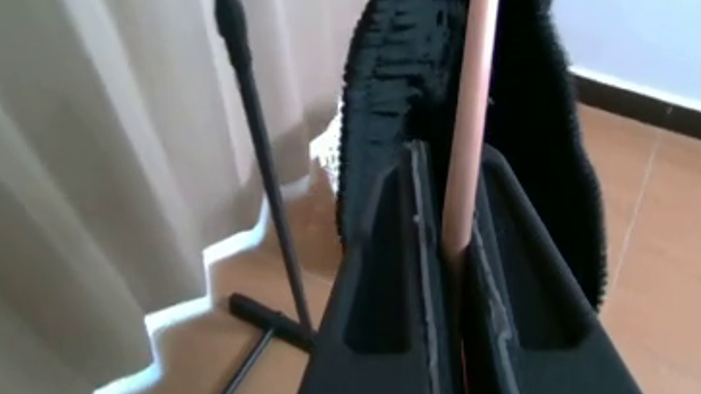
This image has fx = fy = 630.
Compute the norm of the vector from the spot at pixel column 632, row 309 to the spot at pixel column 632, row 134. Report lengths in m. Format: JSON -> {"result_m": 0.56}
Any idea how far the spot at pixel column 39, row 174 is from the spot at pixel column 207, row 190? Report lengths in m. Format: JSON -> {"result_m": 0.43}
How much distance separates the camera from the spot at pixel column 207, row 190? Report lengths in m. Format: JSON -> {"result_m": 1.35}
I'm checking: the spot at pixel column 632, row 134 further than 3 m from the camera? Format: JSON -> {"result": false}
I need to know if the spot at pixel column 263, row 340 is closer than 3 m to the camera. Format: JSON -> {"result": true}
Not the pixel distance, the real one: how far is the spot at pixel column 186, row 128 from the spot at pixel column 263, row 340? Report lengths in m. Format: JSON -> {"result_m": 0.48}
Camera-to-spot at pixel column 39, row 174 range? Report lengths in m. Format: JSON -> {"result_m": 0.94}
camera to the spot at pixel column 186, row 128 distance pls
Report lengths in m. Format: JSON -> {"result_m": 1.21}
